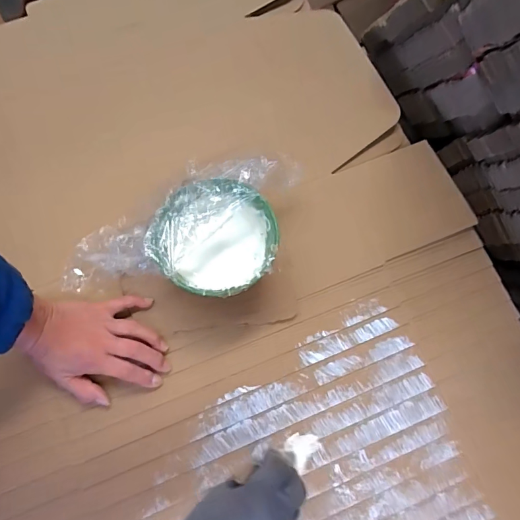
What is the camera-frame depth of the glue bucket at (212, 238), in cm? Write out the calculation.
Edges: (144, 237), (280, 237)
Physical size parallel to the image plane ≈ 15.2 cm
Apparent size = 280 − 144 = 136 px
Focal length ≈ 410 px
Depth = focal length × physical size ÷ apparent size = 410 × 15.2 ÷ 136 = 45.8 cm
